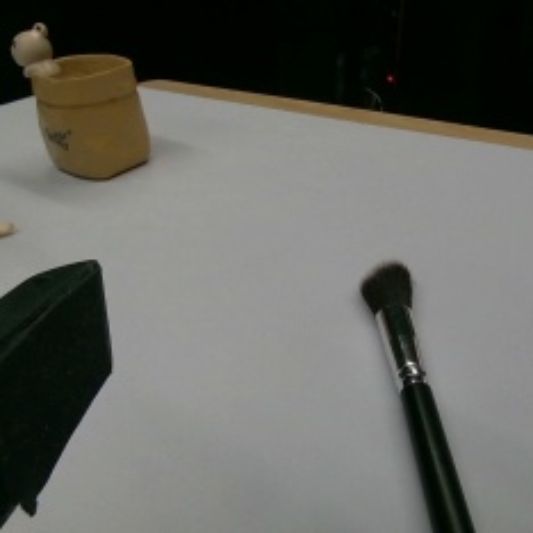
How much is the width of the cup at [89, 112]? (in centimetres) 7.3
